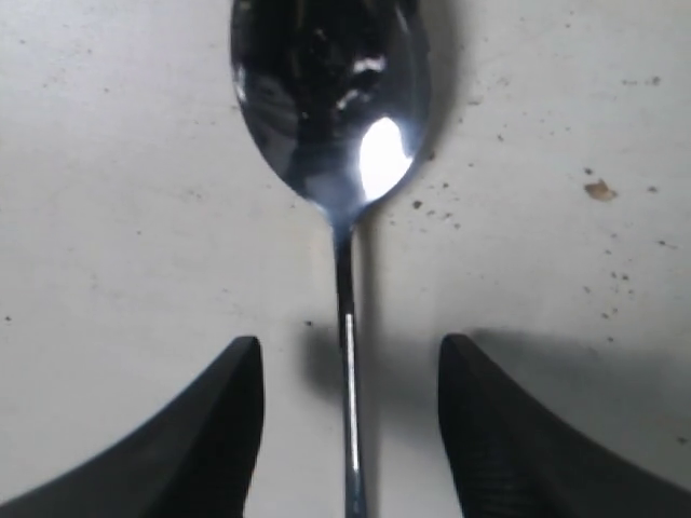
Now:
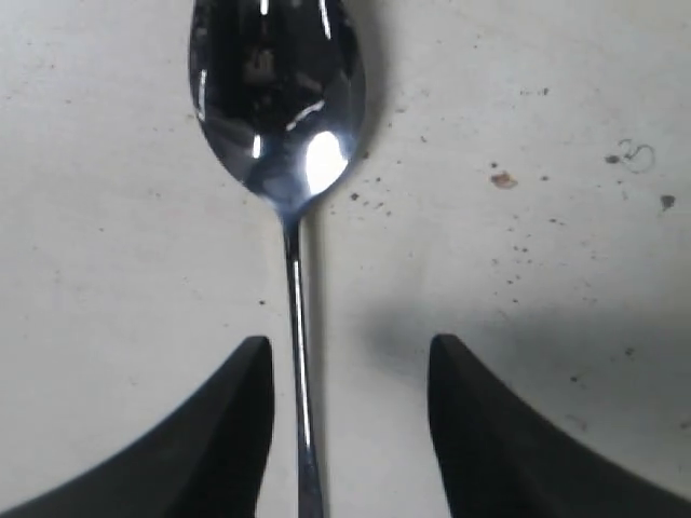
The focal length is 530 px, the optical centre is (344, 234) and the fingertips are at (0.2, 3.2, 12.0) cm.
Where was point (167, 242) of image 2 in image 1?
[206, 248]
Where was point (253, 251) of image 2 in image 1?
[299, 264]
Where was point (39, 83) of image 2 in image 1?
[76, 70]
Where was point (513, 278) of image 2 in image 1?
[609, 312]
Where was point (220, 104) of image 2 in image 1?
[263, 86]
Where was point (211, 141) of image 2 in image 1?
[251, 128]
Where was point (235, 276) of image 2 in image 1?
[279, 291]
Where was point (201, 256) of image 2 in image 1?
[242, 266]
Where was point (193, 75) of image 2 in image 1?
[235, 56]
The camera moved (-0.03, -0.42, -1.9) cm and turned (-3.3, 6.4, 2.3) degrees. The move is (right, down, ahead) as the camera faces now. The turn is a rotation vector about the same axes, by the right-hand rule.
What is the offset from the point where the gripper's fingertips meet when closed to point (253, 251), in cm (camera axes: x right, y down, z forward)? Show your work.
In image 1: (299, 264)
Lens distortion: small
Corrected for the turn = (299, 264) rotated by (3.3, -6.4, -2.3) degrees = (239, 237)
Shift in x = 239 - 253 = -14 px
Pixels from centre = 239 - 344 = -105 px
Depth = (focal length · move right - pixels from centre · move ahead) / shift = (530 · (-0.03) - (-105) · (-1.9)) / (-14) = (-15.9 - 199.5) / (-14) = -215.4 / (-14) = 15.4 cm
Right of the camera = (x - centre x) · depth / focal length = (253 - 344) · 15.4 / 530 = -2.6 cm
Down from the camera = (y - centre y) · depth / focal length = (251 - 234) · 15.4 / 530 = 0.5 cm
From the fingertips = (right, down, depth) - fingertips = (-2.6, 0.5, 15.4) - (0.2, 3.2, 12.0) = (-2.8, -2.7, 3.4) cm
Would the fingertips close on that exact spot? no
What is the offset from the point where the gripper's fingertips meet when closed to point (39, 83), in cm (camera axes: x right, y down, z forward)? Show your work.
In image 1: (76, 70)
Lens distortion: small
Corrected for the turn = (76, 70) rotated by (3.3, -6.4, -2.3) degrees = (-17, 37)
Shift in x = -17 - 39 = -56 px
Pixels from centre = -17 - 344 = -361 px
Depth = (focal length · move right - pixels from centre · move ahead) / shift = (530 · (-0.03) - (-361) · (-1.9)) / (-56) = (-15.9 - 685.9) / (-56) = -701.8 / (-56) = 12.5 cm
Right of the camera = (x - centre x) · depth / focal length = (39 - 344) · 12.5 / 530 = -7.2 cm
Down from the camera = (y - centre y) · depth / focal length = (83 - 234) · 12.5 / 530 = -3.6 cm
From the fingertips = (right, down, depth) - fingertips = (-7.2, -3.6, 12.5) - (0.2, 3.2, 12.0) = (-7.4, -6.8, 0.5) cm
Would the fingertips close on that exact spot? no
